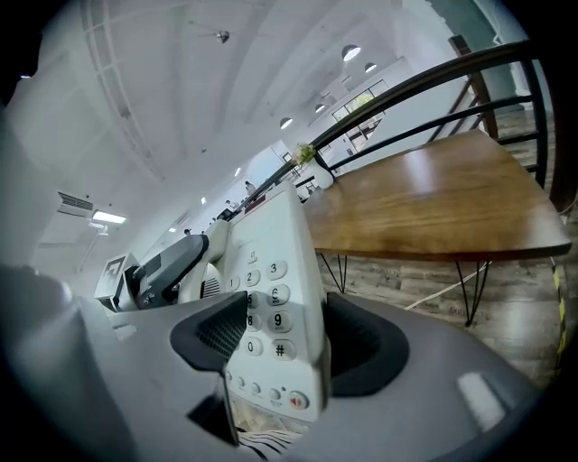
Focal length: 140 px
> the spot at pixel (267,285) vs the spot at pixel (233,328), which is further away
the spot at pixel (267,285)
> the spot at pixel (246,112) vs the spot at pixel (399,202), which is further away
the spot at pixel (246,112)
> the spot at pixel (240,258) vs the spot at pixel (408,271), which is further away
the spot at pixel (408,271)
